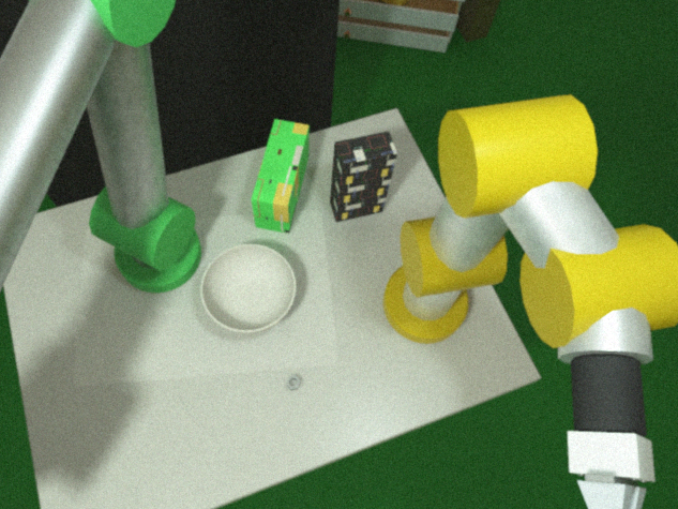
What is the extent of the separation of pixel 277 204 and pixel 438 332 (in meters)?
0.315

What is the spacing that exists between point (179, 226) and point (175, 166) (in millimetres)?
759

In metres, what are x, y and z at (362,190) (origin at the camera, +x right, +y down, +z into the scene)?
(0.037, -0.102, 0.934)

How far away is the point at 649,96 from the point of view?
2352 millimetres

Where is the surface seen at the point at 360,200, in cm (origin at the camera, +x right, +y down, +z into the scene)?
(3.4, -8.8, 96.4)

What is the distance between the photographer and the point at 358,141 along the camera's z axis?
869mm

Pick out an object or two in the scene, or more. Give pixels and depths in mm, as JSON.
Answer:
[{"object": "box", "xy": [361, 175], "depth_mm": 892}, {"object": "bowl", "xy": [247, 288], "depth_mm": 945}]

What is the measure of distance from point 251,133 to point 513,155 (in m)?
1.136

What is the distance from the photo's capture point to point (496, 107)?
0.530 metres

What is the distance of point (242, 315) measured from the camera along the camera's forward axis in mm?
925

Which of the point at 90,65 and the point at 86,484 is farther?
the point at 86,484

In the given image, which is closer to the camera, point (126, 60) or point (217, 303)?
point (126, 60)

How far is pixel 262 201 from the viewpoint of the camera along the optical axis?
912 millimetres

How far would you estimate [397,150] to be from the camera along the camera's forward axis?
1.081 m

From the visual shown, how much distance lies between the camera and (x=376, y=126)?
110.1 centimetres

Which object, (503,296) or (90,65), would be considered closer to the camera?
(90,65)

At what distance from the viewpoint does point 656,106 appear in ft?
7.654

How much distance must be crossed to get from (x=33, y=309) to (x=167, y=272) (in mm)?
221
